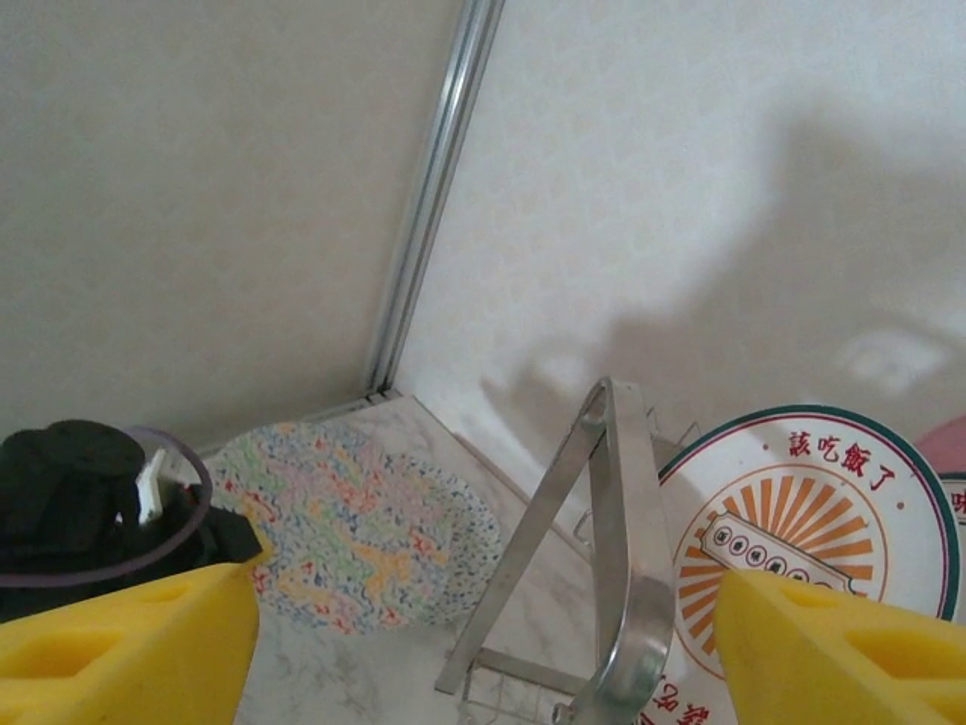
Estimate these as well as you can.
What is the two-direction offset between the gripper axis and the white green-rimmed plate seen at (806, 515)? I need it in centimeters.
Right 15.4 cm / down 11.2 cm.

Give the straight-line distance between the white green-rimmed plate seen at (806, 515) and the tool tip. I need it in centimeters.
24.9 cm.

